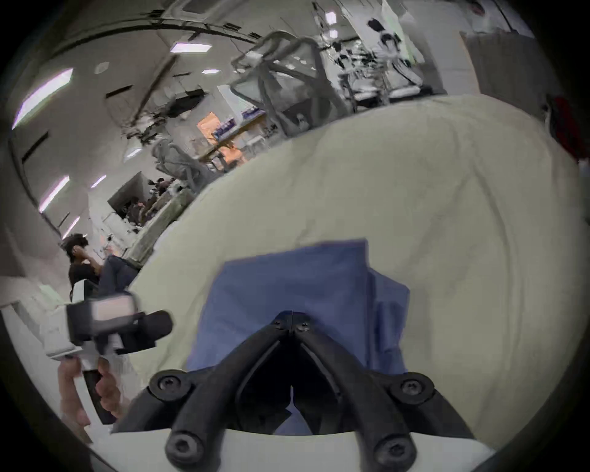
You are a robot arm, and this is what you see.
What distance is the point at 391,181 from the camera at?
23.0 centimetres.
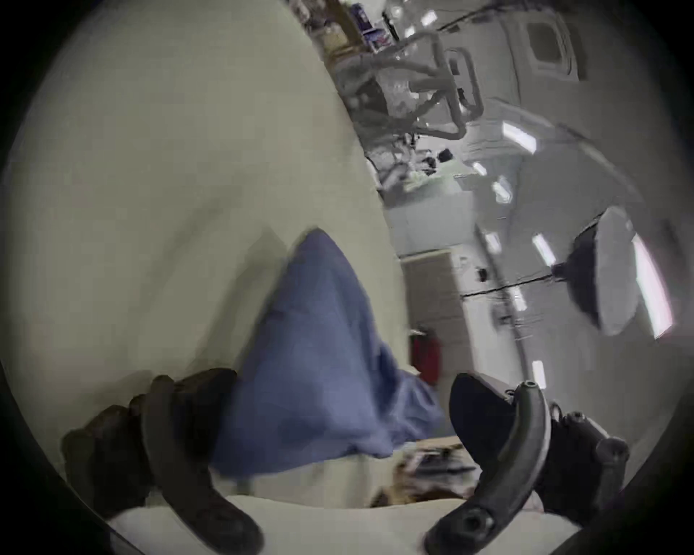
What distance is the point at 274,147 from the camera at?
14.1 centimetres.
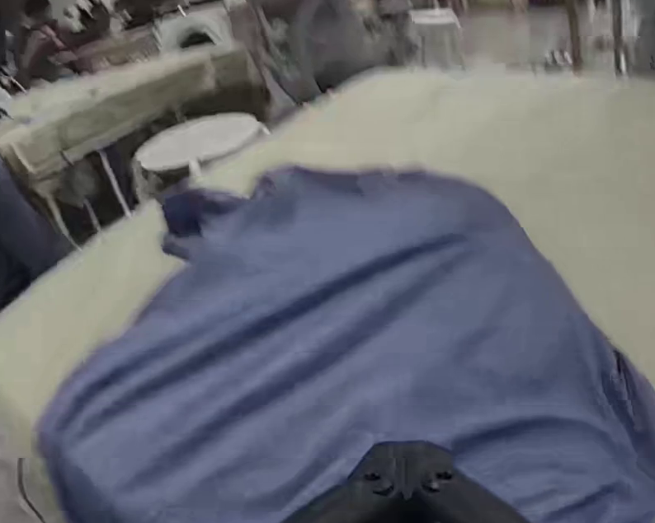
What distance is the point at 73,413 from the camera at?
33.8 centimetres.
